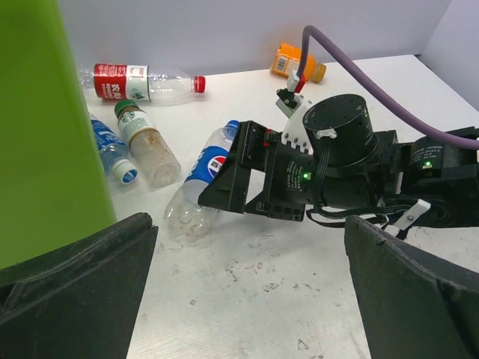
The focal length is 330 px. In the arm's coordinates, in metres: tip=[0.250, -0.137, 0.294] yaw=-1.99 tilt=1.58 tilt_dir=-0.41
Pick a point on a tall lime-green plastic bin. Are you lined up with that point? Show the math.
Tall lime-green plastic bin: pixel (28, 198)
Where the gripper would land if lowered vertically: (216, 357)
Error right in the picture: about -0.180 m
Error up in the picture: about 0.082 m
Picture right, in the arm's axes = (cos(yaw), sin(yaw)) = (cos(-1.99), sin(-1.99)) = (-0.407, -0.913)
Picture up, in the arm's axes = (-sin(yaw), cos(yaw)) = (0.913, -0.407)
Move = error right * picture right + error up * picture up = -0.180 * (-0.407, -0.913) + 0.082 * (0.913, -0.407) = (0.148, 0.131) m
New position = tip + move = (0.250, -0.137) + (0.148, 0.131) = (0.398, -0.006) m
Length of the move = sqrt(0.148^2 + 0.131^2) = 0.198 m
Lined up (within 0.02 m)? 0.198 >= 0.02, so no
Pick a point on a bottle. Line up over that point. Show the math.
Bottle: pixel (158, 162)
Where the gripper would land if lowered vertically: (216, 357)
Error right in the picture: about -0.111 m
Error up in the picture: about 0.242 m
Picture right, in the arm's axes = (cos(yaw), sin(yaw)) = (cos(-1.99), sin(-1.99)) = (-0.407, -0.913)
Picture up, in the arm's axes = (-sin(yaw), cos(yaw)) = (0.913, -0.407)
Move = error right * picture right + error up * picture up = -0.111 * (-0.407, -0.913) + 0.242 * (0.913, -0.407) = (0.266, 0.003) m
New position = tip + move = (0.250, -0.137) + (0.266, 0.003) = (0.516, -0.134) m
Length of the move = sqrt(0.266^2 + 0.003^2) = 0.266 m
Lined up before the move (within 0.02 m)? 0.266 >= 0.02, so no
